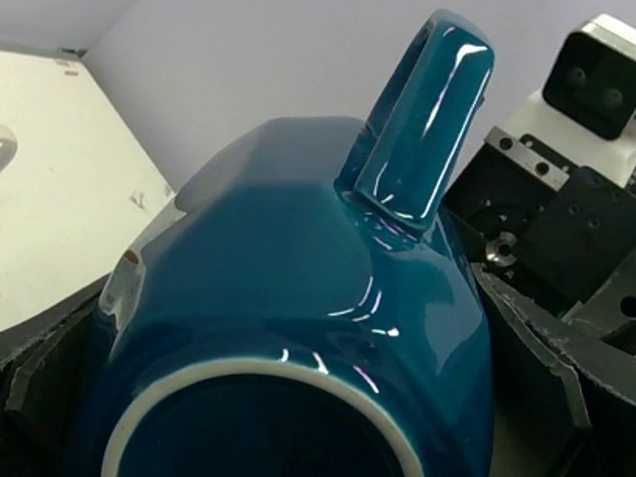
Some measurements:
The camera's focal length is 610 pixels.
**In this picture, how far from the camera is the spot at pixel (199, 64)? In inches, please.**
36.0 in.

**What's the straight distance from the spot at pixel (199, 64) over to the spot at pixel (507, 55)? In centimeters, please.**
45.2 cm.

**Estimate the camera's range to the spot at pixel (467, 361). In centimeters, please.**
9.6 cm.

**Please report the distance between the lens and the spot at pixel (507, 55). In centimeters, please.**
77.1 cm.

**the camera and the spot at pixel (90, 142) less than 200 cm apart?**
Yes.

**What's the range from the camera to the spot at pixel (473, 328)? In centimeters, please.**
10.2 cm.

